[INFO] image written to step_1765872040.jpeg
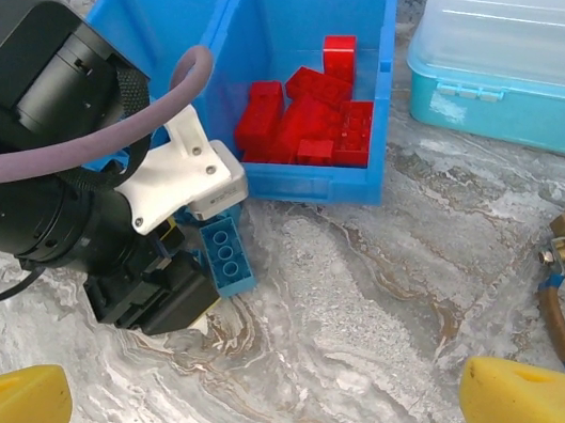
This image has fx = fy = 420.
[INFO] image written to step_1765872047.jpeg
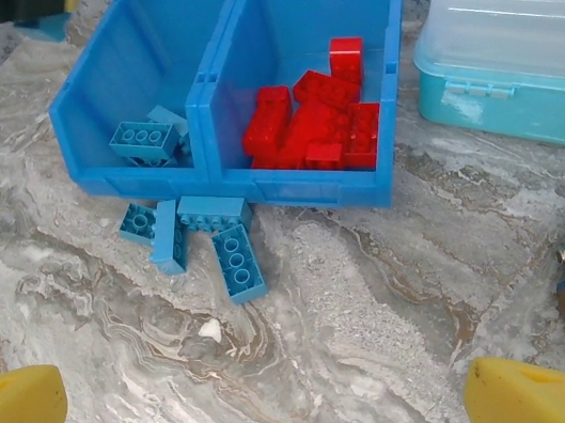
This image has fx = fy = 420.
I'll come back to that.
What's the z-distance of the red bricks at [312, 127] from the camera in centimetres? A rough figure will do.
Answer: 39 centimeters.
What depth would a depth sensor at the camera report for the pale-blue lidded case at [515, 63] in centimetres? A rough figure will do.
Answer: 33 centimeters.
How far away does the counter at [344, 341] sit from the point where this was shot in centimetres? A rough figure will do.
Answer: 32 centimeters.
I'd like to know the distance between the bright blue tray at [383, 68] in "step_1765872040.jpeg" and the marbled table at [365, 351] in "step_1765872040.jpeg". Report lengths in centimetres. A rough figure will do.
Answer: 21 centimeters.
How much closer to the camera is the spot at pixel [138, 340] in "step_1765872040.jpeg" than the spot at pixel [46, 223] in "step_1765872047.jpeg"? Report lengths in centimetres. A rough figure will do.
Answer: 10 centimeters.
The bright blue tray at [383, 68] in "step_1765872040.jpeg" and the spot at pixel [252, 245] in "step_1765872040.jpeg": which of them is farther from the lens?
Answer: The spot at pixel [252, 245] in "step_1765872040.jpeg".
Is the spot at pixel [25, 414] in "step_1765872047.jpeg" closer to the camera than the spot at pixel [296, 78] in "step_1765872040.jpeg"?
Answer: Yes.
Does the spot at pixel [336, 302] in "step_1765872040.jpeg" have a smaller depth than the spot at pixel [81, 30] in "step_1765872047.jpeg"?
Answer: Yes.
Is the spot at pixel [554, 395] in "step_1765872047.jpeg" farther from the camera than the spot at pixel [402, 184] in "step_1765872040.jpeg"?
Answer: No.
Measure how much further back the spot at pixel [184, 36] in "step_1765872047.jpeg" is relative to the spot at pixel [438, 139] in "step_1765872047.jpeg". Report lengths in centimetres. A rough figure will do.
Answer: 10 centimeters.
